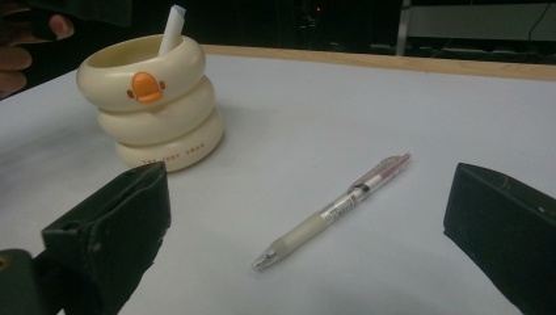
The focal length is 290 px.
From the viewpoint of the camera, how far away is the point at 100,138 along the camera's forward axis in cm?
32.7

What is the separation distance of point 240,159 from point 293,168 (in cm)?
5.1

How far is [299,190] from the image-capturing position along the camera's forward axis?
223mm

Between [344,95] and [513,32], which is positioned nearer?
[344,95]

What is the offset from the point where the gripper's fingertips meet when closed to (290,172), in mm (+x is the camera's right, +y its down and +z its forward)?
(2, 6, 129)

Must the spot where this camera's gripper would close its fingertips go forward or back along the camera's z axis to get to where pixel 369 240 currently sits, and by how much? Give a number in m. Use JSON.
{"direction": "forward", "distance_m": 0.070}

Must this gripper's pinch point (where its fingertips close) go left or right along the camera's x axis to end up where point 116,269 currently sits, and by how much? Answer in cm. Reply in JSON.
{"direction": "left", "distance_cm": 4.4}

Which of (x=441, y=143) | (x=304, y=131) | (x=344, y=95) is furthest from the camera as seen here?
(x=344, y=95)

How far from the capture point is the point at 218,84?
1.317 ft

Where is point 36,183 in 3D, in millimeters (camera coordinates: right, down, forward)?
(-234, 25, 274)

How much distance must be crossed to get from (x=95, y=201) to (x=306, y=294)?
13.2cm

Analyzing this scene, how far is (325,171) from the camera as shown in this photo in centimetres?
23.7

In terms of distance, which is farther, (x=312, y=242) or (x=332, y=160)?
(x=332, y=160)

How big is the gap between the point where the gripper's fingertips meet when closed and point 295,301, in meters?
0.09

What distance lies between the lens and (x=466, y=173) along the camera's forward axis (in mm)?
76

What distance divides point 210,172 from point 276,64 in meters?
0.24

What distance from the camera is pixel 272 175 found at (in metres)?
0.24

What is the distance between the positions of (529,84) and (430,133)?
146 mm

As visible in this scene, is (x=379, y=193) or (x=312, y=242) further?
(x=379, y=193)

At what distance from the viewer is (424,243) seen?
17.6 cm

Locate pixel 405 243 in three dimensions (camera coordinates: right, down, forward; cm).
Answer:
(8.0, 5.4, 17.7)

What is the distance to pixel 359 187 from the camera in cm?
20.5

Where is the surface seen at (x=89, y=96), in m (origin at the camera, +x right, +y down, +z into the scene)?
(-0.139, -0.045, 0.210)

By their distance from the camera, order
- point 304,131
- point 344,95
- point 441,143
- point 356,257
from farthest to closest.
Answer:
point 344,95, point 304,131, point 441,143, point 356,257

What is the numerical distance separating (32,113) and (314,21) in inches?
70.71

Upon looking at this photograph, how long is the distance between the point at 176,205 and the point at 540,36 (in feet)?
5.75

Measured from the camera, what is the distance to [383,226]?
0.19 m
